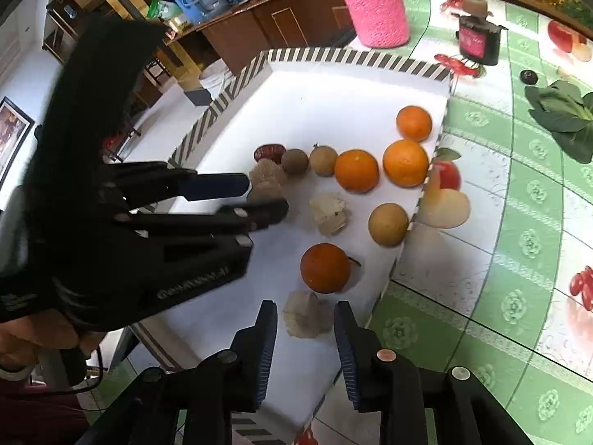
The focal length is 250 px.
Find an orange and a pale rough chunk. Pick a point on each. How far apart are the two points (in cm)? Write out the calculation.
Orange: at (325, 267), depth ~ 14.5 cm
Pale rough chunk: at (304, 319), depth ~ 15.0 cm
Difference in the image plane ~ 3.5 cm
Depth difference = 15.0 - 14.5 = 0.5 cm
Total distance = sqrt(difference in the image plane**2 + depth difference**2) = sqrt(3.5**2 + 0.5**2) = 3.5 cm
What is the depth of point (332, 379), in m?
0.145
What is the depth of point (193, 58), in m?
1.372
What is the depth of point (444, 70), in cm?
16.4
